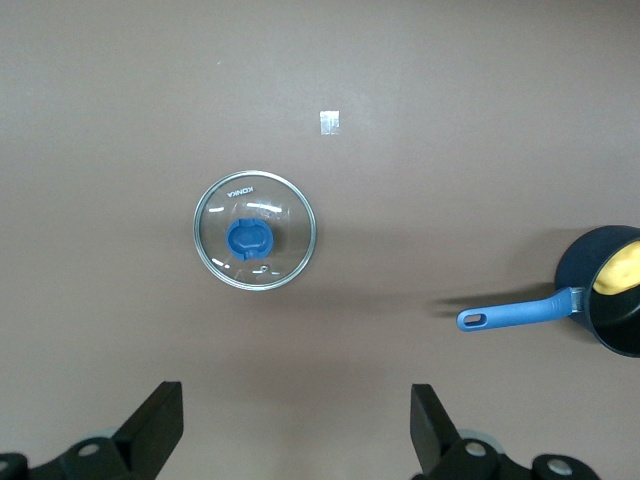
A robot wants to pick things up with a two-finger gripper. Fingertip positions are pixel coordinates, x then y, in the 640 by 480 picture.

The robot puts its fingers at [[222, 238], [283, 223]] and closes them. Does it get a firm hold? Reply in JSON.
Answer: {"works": true}

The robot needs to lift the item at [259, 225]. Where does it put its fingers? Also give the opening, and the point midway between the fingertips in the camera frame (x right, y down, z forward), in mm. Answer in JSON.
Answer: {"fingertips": [[230, 215], [276, 253]], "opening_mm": 80, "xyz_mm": [-95, -13, 529]}

